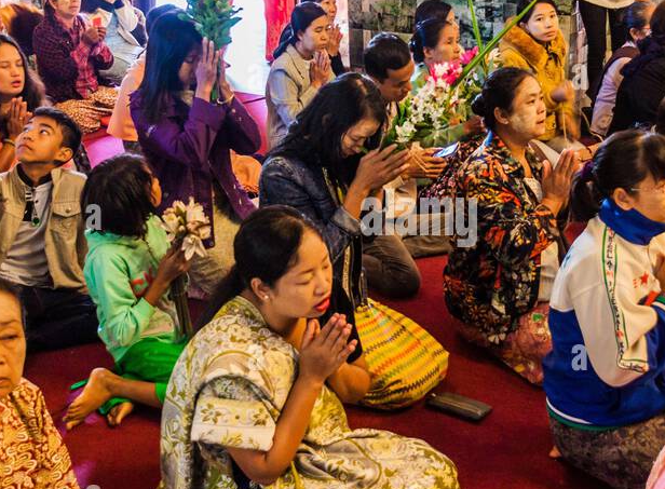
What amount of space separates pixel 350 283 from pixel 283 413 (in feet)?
4.21

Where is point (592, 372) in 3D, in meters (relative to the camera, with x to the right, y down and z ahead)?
(0.81, 0.40, 3.17)

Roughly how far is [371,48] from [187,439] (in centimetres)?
273

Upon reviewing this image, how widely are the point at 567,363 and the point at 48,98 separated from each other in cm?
500

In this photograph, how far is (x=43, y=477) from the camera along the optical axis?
2.44 m

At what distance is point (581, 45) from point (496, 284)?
3.60m

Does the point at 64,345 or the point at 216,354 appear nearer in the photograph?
the point at 216,354

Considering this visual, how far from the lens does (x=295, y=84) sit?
5.52 meters

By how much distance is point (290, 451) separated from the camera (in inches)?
103

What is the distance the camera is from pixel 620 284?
10.1ft

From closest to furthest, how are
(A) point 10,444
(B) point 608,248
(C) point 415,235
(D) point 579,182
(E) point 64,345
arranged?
(A) point 10,444 → (B) point 608,248 → (D) point 579,182 → (E) point 64,345 → (C) point 415,235

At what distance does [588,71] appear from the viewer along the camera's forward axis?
7.13 meters

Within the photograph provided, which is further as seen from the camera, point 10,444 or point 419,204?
point 419,204

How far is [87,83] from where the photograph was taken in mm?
7718

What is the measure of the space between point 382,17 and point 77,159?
265 cm

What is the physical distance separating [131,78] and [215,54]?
69 cm

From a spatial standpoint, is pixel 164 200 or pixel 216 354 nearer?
pixel 216 354

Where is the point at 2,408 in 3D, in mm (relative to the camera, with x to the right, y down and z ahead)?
(-732, 367, 2382)

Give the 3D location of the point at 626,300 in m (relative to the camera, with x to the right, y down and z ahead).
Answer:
(0.88, 0.17, 3.06)

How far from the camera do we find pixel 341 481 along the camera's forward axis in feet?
9.04

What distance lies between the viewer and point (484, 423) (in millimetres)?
3821

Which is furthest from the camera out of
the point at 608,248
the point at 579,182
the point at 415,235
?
the point at 415,235

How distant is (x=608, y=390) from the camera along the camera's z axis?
3162 mm
